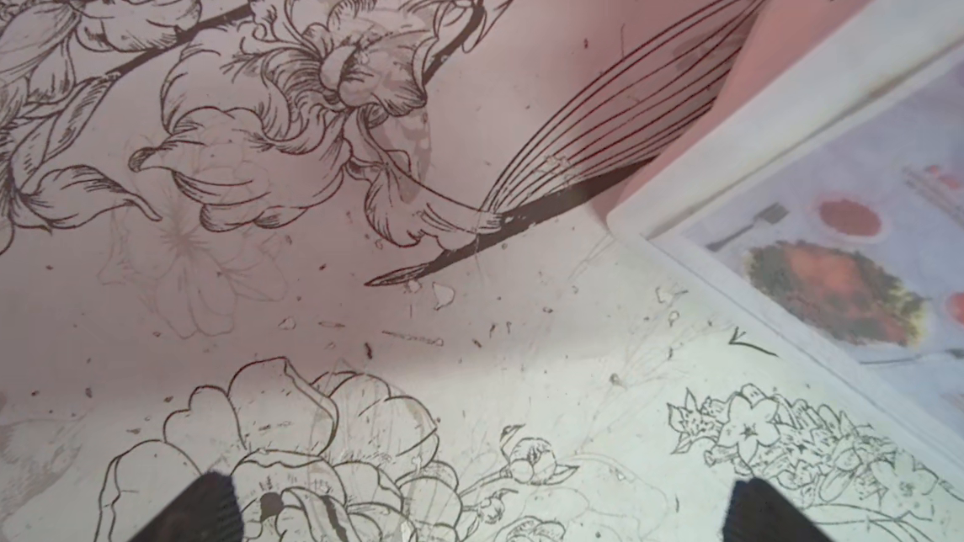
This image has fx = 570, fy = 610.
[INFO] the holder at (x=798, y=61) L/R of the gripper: right
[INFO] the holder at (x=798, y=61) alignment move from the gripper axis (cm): right by 5, up by 6
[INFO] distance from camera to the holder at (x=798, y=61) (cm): 10
